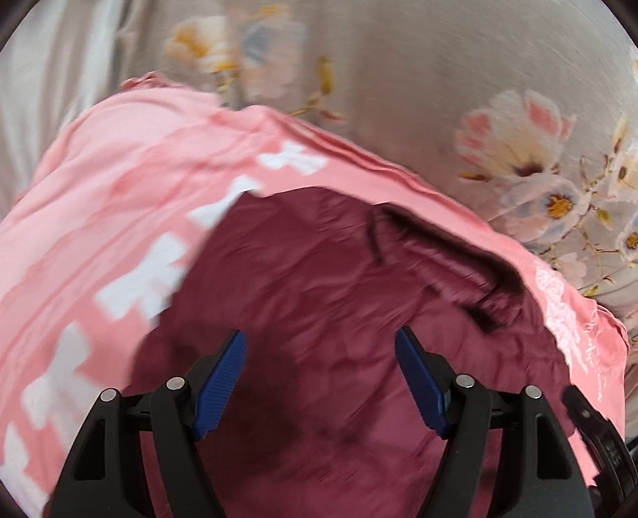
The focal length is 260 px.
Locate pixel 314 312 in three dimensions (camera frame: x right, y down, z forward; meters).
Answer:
(-0.004, 0.044, 0.206)

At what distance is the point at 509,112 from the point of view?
9.52 inches

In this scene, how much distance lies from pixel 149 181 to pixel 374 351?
0.325m

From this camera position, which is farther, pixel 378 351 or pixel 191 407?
pixel 378 351

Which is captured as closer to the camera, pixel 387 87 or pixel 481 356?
pixel 481 356

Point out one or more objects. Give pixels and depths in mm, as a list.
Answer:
- pink blanket (111, 221): 234 mm

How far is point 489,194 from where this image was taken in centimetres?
36.8

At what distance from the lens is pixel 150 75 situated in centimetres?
33.5

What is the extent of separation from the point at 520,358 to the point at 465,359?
0.108m

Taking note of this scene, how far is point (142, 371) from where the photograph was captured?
14.4 cm

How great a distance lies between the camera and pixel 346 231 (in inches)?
11.50

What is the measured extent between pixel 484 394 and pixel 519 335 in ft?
0.917

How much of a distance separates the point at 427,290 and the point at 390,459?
0.161 metres

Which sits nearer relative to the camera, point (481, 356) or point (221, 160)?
point (481, 356)

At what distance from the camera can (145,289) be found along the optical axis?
0.197m

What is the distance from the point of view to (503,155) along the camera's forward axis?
0.975 feet

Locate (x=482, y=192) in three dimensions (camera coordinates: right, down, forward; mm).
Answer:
(286, -118, 372)

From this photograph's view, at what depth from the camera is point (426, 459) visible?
0.140 meters
